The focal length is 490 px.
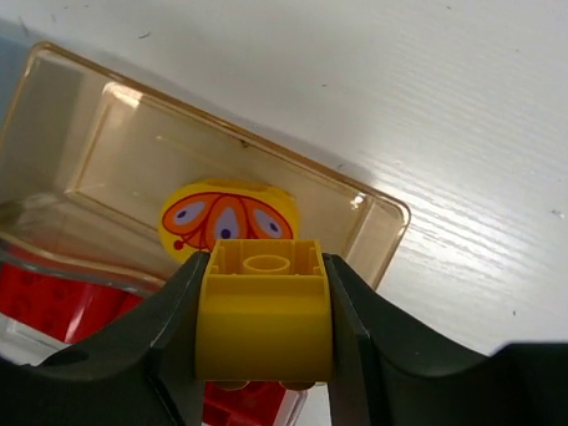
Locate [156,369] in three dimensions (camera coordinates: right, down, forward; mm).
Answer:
(-19, 23, 73)

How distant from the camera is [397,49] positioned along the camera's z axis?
23.6cm

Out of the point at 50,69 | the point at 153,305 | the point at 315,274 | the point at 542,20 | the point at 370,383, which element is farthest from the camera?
the point at 542,20

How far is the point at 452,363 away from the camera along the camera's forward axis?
0.223 ft

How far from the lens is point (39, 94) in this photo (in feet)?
0.656

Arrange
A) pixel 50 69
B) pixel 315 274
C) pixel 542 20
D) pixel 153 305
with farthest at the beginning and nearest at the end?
pixel 542 20
pixel 50 69
pixel 315 274
pixel 153 305

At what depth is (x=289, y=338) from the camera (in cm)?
11.1

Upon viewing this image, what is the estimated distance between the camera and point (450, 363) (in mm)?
68

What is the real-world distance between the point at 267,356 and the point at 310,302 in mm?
16

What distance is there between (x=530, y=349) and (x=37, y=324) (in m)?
0.233

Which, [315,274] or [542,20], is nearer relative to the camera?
[315,274]

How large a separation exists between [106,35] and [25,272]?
123 millimetres

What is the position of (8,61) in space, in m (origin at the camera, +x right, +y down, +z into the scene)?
(-0.108, -0.059, 0.185)

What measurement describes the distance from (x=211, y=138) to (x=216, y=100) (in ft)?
0.064

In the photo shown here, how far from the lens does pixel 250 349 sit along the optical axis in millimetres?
111

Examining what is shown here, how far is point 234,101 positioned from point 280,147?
0.108ft

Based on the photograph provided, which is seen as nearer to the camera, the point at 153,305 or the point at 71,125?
the point at 153,305

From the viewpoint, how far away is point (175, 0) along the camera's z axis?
239 mm

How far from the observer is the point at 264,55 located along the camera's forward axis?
24.1 centimetres

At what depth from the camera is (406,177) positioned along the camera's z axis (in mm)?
245

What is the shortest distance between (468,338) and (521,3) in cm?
16.7

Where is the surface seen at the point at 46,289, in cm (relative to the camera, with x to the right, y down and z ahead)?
(-10.8, 3.5, 22.2)

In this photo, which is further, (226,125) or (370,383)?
(226,125)
